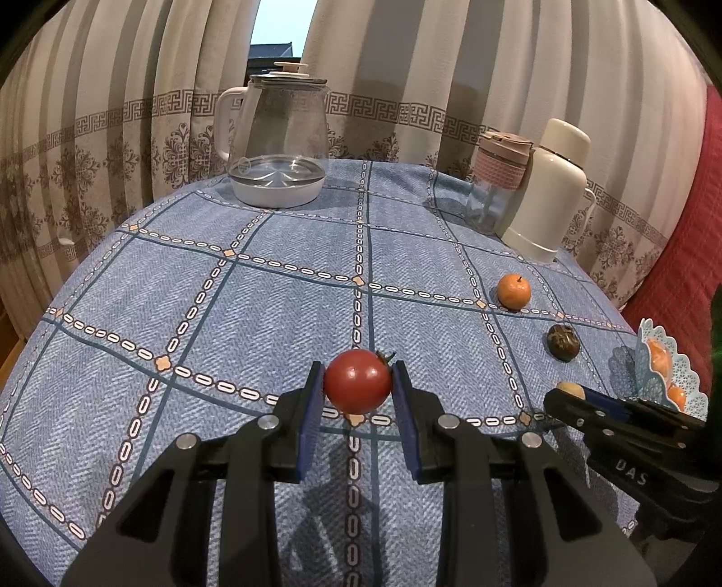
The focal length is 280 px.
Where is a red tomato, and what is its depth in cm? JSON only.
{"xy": [358, 382], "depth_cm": 11.0}
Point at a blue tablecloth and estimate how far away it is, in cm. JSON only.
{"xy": [270, 307], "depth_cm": 20.8}
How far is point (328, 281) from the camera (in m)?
0.247
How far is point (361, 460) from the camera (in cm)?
13.3
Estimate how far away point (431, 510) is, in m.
0.112
